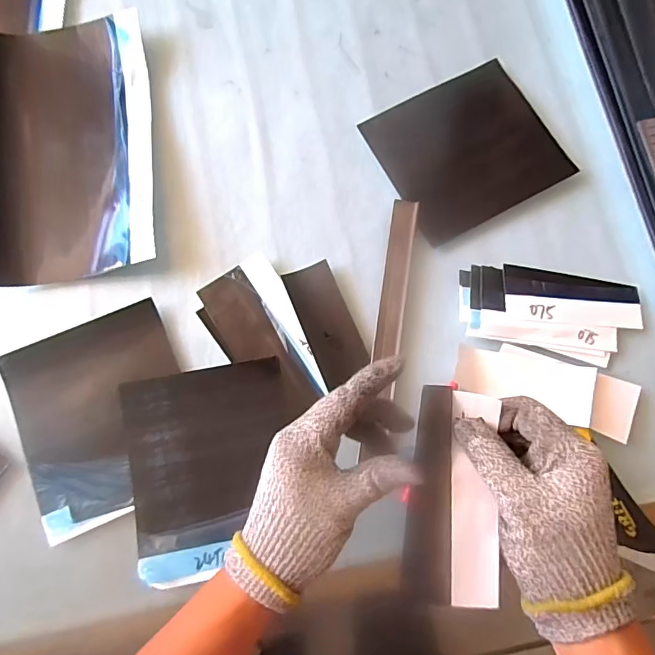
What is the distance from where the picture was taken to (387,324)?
498mm

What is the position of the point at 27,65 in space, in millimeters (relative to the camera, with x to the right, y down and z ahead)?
(-312, -273, 503)

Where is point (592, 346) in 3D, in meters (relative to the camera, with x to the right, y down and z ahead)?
(0.266, 0.019, 0.485)

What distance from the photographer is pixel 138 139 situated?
1.772 ft

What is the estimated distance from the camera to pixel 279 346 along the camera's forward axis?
490mm

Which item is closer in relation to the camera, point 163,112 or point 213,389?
point 213,389

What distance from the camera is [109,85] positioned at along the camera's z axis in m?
0.54

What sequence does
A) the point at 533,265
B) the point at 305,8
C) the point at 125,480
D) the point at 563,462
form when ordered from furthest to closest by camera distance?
the point at 305,8, the point at 533,265, the point at 125,480, the point at 563,462

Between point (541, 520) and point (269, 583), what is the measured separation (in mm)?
155

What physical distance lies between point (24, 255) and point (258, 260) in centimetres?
23.0

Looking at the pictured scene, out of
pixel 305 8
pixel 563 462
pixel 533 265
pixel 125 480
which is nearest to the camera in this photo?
pixel 563 462

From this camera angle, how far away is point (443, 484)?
30.2 centimetres

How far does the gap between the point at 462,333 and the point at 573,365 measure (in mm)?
113

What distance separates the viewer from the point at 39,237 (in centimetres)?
49.0

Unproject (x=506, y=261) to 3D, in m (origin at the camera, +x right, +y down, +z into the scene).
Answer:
(0.189, -0.070, 0.512)

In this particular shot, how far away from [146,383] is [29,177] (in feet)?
0.80

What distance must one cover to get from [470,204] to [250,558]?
418 mm

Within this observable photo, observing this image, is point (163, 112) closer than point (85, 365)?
No

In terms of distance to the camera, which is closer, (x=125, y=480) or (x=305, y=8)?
(x=125, y=480)

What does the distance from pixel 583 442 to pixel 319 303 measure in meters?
0.29

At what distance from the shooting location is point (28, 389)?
481 millimetres

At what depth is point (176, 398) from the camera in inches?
19.03

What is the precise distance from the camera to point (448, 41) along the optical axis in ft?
1.89
